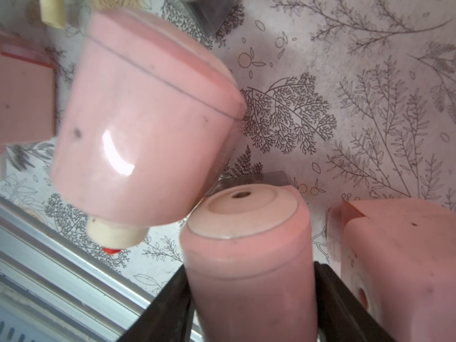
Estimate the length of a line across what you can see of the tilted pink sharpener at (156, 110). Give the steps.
Real size ≈ 8.5 cm
Opposite edges: (118, 252), (178, 29)
Size in pixels = √((178 − 118)² + (252 − 29)²) = 231 px
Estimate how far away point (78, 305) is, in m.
0.176
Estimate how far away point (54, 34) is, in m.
0.138
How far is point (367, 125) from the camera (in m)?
0.136
